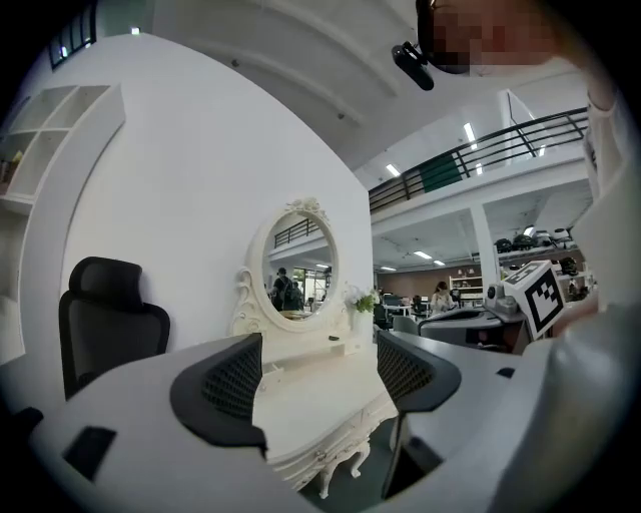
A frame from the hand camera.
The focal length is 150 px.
<question>Depth to pixel (385, 168), please. (Unit: meters)</question>
<answer>4.23m.</answer>
<question>Tell which is farther away: pixel (353, 132) or pixel (439, 318).</question>
<answer>Pixel (353, 132).</answer>
<question>Estimate, in the real 3D scene, the distance from pixel (353, 132) to pixel (252, 281). (Unit: meters)</question>
<answer>4.88m.</answer>
<question>Pixel (326, 133) is how far from the camera in meters?</question>
<answer>3.76m.</answer>
